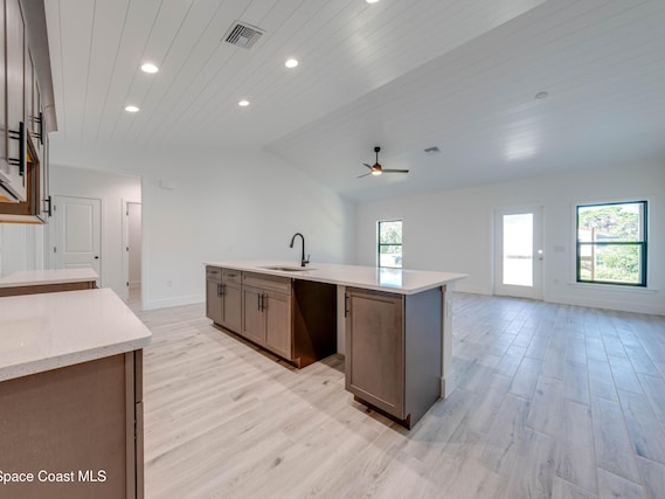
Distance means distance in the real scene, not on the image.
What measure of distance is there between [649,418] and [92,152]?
655cm

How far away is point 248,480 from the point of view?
54.1 inches

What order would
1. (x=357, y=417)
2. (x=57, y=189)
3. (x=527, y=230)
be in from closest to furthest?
(x=357, y=417), (x=57, y=189), (x=527, y=230)

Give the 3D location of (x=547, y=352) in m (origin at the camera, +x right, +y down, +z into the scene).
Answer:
(2.20, 1.06, 3.08)

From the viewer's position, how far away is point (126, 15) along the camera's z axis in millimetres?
1997

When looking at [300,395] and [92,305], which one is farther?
[300,395]

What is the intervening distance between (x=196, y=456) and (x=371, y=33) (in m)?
3.23

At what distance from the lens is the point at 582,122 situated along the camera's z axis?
13.0ft

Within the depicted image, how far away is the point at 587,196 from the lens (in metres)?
5.25

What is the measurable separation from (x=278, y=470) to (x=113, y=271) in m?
5.93

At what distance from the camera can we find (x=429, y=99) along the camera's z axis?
3.88 m

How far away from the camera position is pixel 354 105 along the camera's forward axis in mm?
4286

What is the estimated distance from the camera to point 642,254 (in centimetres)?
484

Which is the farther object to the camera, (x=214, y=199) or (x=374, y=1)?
(x=214, y=199)

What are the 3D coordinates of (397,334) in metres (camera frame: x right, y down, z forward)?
(0.38, 0.50, 1.74)

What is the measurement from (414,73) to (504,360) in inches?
127

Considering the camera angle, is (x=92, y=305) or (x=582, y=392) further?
(x=582, y=392)

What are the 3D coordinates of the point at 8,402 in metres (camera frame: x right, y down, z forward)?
(-0.73, 0.35, 0.63)

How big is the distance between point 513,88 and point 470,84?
1.55 feet

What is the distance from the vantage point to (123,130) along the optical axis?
3.90 m

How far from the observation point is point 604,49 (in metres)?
2.79

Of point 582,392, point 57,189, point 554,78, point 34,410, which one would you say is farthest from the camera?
point 57,189

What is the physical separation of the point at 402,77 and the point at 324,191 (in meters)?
4.33
